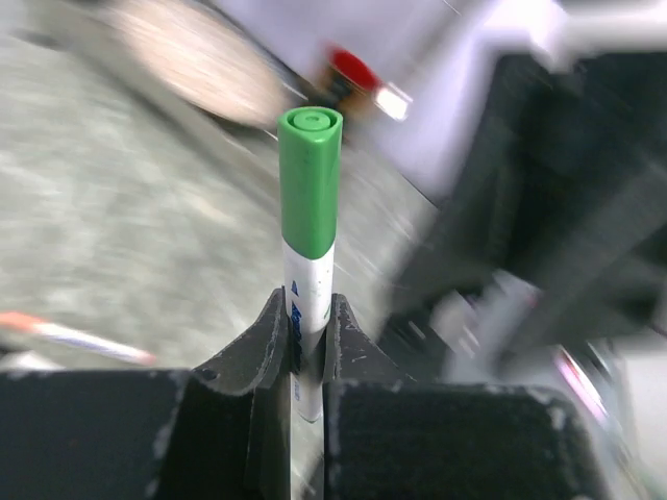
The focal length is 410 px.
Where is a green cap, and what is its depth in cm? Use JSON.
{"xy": [309, 130], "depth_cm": 7.5}
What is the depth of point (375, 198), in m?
0.71
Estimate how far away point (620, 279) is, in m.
0.14
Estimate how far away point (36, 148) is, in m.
0.42
